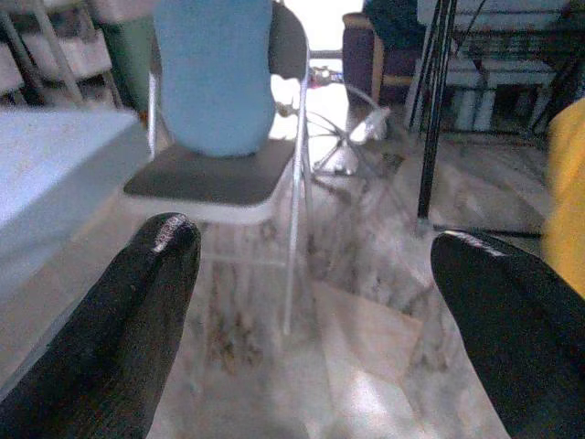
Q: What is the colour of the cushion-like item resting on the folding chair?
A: The cushion-like item on the folding chair is blue.
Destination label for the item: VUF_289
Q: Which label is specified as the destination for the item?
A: The specified destination label is VUF_289.
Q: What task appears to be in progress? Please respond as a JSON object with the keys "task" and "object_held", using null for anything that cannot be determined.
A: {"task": null, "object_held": null}
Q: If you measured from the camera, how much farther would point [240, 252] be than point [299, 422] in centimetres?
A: 37.9 cm.
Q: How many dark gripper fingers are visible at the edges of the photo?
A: Two dark gripper fingers are visible.
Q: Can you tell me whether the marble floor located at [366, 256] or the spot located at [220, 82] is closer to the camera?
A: The spot located at [220, 82].
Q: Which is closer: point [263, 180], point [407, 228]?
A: Point [263, 180].
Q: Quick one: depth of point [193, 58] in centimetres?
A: 81.5 cm.
